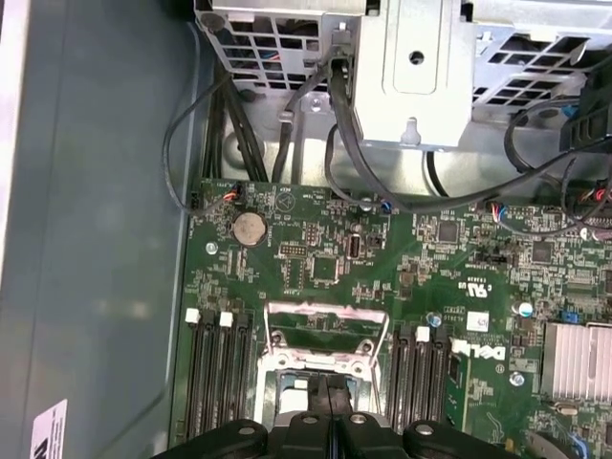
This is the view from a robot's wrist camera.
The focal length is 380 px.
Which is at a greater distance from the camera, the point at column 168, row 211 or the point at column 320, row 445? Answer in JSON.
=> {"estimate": "point at column 168, row 211"}
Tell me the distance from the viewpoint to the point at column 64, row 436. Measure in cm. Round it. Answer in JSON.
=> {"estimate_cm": 14}
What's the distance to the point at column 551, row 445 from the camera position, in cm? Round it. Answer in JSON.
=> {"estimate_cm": 19}
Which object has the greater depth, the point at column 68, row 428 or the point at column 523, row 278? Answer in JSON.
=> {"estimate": "point at column 523, row 278"}
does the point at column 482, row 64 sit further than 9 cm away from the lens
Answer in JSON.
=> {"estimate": true}
